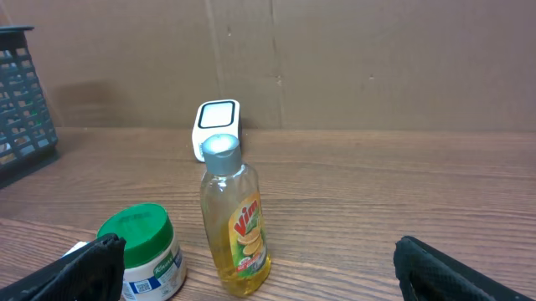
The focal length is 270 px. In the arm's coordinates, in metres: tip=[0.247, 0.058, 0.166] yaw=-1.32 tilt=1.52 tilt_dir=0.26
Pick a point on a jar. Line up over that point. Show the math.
Jar: at (155, 267)
Going straight down, the gripper lands: below the picture
Gap right in the picture ≈ -0.117 m
Gap up in the picture ≈ 0.102 m
Picture right, in the arm's axes = (cos(yaw), sin(yaw)) = (cos(-1.32), sin(-1.32)) = (0.248, -0.969)
Picture up, in the arm's axes = (-sin(yaw), cos(yaw)) = (0.969, 0.248)
Move = gap right * picture right + gap up * picture up = -0.117 * (0.248, -0.969) + 0.102 * (0.969, 0.248) = (0.070, 0.139) m
New position = tip + move = (0.247, 0.058) + (0.070, 0.139) = (0.317, 0.197) m
Length of the move = sqrt(0.070^2 + 0.139^2) = 0.156 m
Lined up to begin with (within 0.02 m)? 0.156 >= 0.02, so no
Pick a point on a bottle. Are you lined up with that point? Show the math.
Bottle: at (233, 220)
Going straight down, the gripper lands: below the picture
Gap right in the picture ≈ -0.036 m
Gap up in the picture ≈ 0.107 m
Picture right, in the arm's axes = (cos(yaw), sin(yaw)) = (cos(-1.32), sin(-1.32)) = (0.248, -0.969)
Picture up, in the arm's axes = (-sin(yaw), cos(yaw)) = (0.969, 0.248)
Move = gap right * picture right + gap up * picture up = -0.036 * (0.248, -0.969) + 0.107 * (0.969, 0.248) = (0.095, 0.061) m
New position = tip + move = (0.247, 0.058) + (0.095, 0.061) = (0.342, 0.119) m
Length of the move = sqrt(0.095^2 + 0.061^2) = 0.113 m
Lined up (within 0.02 m)? 0.113 >= 0.02, so no
